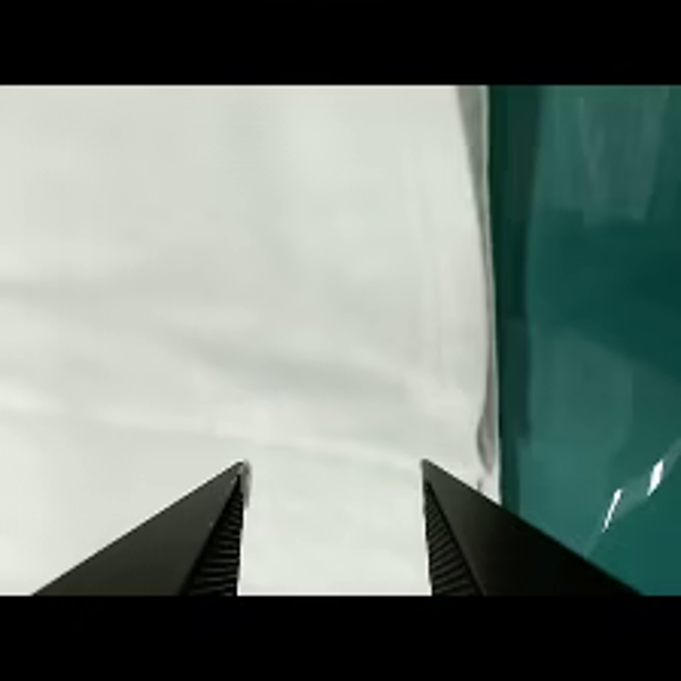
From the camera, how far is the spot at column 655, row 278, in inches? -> 8.0 inches.
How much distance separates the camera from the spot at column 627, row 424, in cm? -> 22.3 centimetres.
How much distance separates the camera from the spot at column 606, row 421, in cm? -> 22.5 centimetres.
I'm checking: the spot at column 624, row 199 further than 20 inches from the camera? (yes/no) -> No.
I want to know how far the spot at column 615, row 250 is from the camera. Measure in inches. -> 8.0 inches.
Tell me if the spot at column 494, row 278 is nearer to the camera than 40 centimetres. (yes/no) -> Yes.
